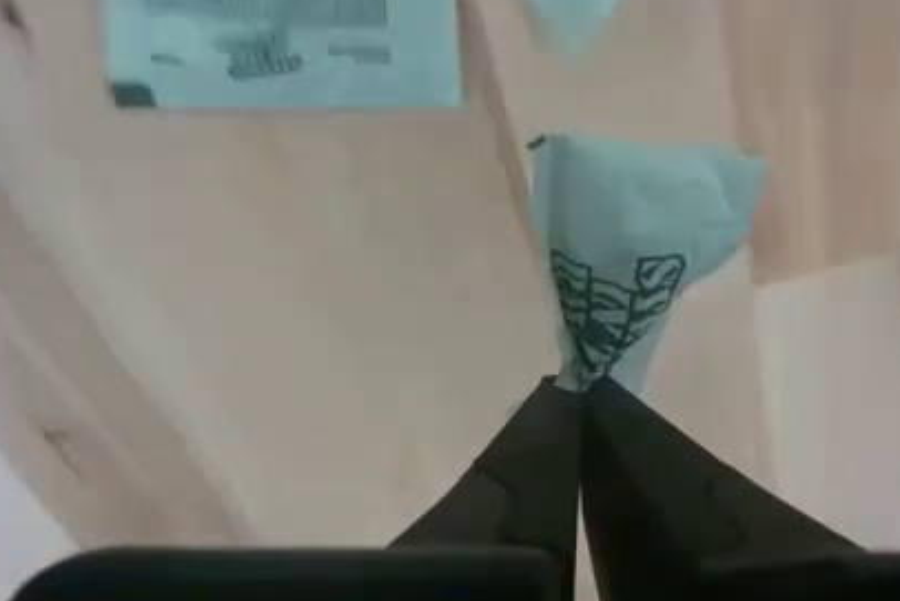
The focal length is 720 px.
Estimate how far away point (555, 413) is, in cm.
9.1
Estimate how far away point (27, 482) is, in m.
0.164
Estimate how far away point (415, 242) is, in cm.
14.5
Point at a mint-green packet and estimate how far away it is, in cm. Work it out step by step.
Pixel: (275, 5)
Edges: (98, 0), (455, 0)
Size in pixels = 455 - 98 = 357 px
True size ≈ 5.9 cm
Distance from the camera = focal length * true size / size in pixels = 720 * 5.9 / 357 = 11.9 cm
